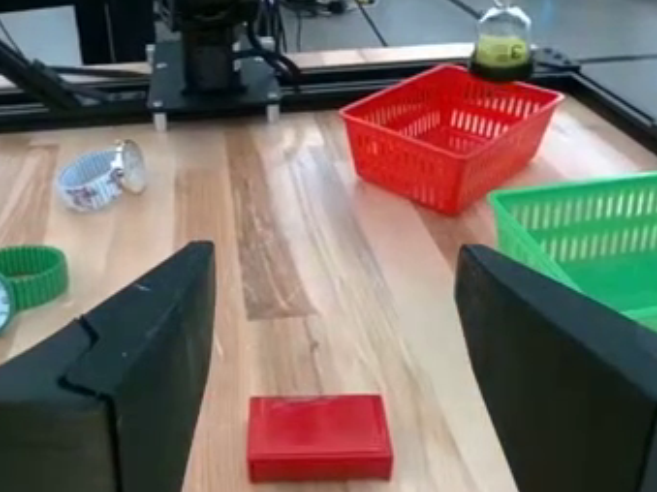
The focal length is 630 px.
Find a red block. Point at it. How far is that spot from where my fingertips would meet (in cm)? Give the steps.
Where the fingertips would meet: pixel (339, 268), depth ≈ 10.9 cm
Red block: pixel (318, 436), depth ≈ 27.4 cm
Ahead = object depth − fingertip depth = 27.4 − 10.9 = 16.5 cm
Right of the fingertips ≈ 0.7 cm
Down from the fingertips ≈ 10.2 cm
Total distance = √(ahead² + right² + down²) = √(16.5² + 0.7² + 10.2²) = 19.4 cm
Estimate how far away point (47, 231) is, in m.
0.45
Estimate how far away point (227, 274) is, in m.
0.40
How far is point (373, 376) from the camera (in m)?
0.32
